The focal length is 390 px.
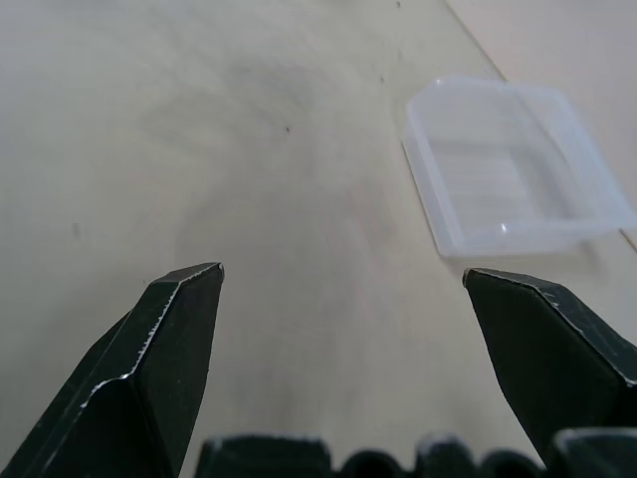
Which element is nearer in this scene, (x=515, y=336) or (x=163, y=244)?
(x=515, y=336)

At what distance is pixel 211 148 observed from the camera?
0.21 meters

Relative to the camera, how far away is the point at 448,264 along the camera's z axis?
0.706ft

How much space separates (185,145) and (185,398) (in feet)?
0.52

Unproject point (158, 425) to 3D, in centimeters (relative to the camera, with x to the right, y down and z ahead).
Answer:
(-2.5, 3.0, 6.3)

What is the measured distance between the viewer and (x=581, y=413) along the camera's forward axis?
0.06 metres

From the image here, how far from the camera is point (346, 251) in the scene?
0.20 meters

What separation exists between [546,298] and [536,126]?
289 millimetres

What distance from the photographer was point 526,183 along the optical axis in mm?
268

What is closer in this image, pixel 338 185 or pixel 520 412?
pixel 520 412

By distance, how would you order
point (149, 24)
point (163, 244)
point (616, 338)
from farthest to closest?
point (149, 24)
point (163, 244)
point (616, 338)

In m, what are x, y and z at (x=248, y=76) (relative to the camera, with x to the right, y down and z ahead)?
(-0.041, -0.103, 0.246)

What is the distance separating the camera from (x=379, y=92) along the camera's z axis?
0.909 feet

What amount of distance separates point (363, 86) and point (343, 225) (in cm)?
12.1

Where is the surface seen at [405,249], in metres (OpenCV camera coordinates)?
(0.050, 0.006, 0.215)

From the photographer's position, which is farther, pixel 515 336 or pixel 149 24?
pixel 149 24

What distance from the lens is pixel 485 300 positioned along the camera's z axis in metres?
0.10

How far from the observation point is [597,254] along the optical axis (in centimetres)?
25.6

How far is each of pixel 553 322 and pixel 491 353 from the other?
2.6 centimetres

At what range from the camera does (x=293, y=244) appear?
0.19 meters

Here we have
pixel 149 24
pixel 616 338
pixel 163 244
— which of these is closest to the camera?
pixel 616 338

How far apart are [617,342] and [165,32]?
0.889 ft
